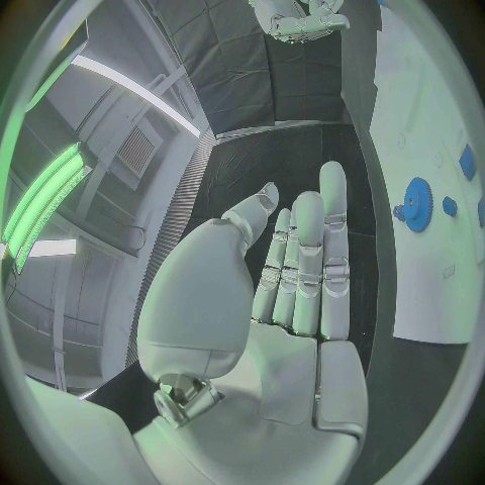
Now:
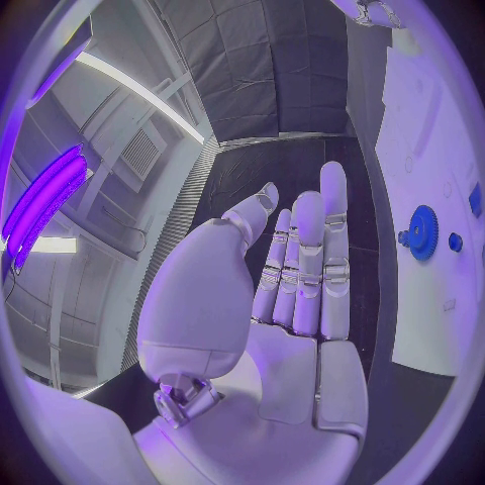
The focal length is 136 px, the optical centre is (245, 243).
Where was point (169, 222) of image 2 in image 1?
[167, 218]
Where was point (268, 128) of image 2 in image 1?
[264, 118]
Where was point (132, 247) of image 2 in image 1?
[132, 244]
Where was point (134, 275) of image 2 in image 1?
[135, 272]
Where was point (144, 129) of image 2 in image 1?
[140, 126]
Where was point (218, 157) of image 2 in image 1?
[215, 149]
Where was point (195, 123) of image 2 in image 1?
[190, 117]
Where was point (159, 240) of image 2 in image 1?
[158, 236]
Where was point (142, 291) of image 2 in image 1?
[144, 288]
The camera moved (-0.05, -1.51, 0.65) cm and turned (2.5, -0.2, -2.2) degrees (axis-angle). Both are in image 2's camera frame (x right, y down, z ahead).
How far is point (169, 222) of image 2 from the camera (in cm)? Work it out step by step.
In image 1: (167, 218)
Lens distortion: too large to triangulate
Depth by eye ≈ 128.2 cm
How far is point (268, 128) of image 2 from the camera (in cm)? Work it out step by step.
In image 1: (264, 118)
Lens distortion: too large to triangulate
Depth by eye ≈ 100.7 cm
